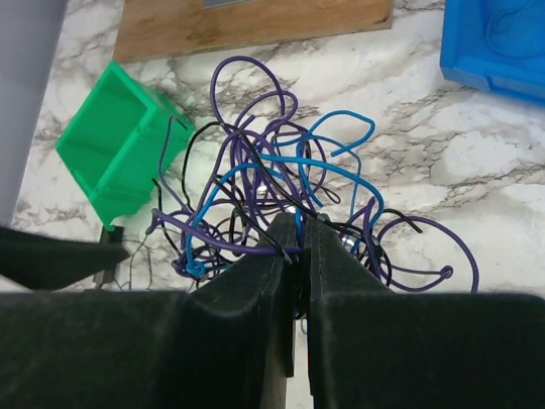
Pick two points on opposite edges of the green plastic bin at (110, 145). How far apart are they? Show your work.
Actual size ≈ 13.0 cm
Edges: (72, 118), (156, 177)
Size in pixels = √((156 − 72)² + (177 − 118)²) = 103 px
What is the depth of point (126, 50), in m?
0.598
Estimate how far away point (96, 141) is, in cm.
54.2
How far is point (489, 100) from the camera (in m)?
0.372
